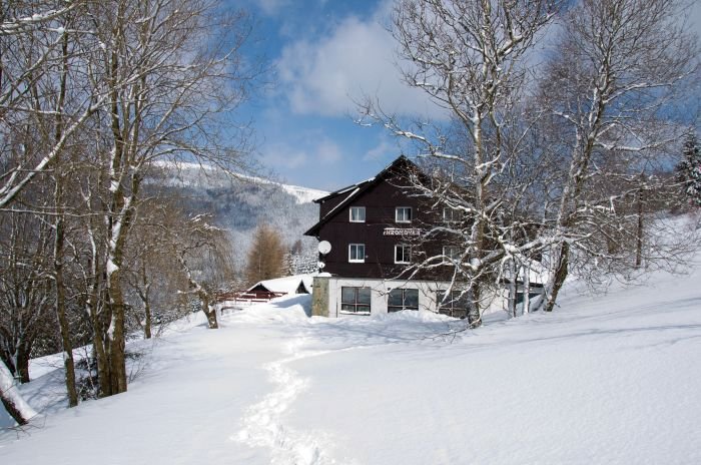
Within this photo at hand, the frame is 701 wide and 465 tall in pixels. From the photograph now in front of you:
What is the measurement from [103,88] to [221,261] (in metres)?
14.1

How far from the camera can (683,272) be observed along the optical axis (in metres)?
12.7

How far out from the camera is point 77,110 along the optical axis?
6.37 meters

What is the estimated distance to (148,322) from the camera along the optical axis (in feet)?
70.1

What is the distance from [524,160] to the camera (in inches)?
539

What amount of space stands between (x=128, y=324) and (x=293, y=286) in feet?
127

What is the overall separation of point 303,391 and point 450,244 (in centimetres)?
1004

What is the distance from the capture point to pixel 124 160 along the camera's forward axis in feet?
33.1

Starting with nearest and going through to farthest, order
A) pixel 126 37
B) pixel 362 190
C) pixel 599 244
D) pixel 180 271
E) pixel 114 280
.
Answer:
pixel 126 37
pixel 114 280
pixel 599 244
pixel 180 271
pixel 362 190

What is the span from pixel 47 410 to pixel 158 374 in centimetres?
255

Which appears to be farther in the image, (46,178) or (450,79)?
(450,79)

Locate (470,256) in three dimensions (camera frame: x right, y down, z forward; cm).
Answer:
(327, 64, 1233)

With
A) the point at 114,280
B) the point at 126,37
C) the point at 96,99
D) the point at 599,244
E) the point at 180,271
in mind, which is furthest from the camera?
the point at 180,271

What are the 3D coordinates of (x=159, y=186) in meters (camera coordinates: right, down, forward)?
(-5.12, -1.22, 12.12)

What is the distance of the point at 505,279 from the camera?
13.7 m

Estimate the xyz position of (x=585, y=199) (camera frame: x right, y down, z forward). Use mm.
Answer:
(6426, -891, 12359)

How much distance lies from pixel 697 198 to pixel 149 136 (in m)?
30.1

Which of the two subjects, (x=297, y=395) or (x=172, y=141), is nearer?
(x=297, y=395)

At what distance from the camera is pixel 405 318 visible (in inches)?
923

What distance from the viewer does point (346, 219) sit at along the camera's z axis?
94.0ft

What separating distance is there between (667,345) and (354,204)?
2382 cm
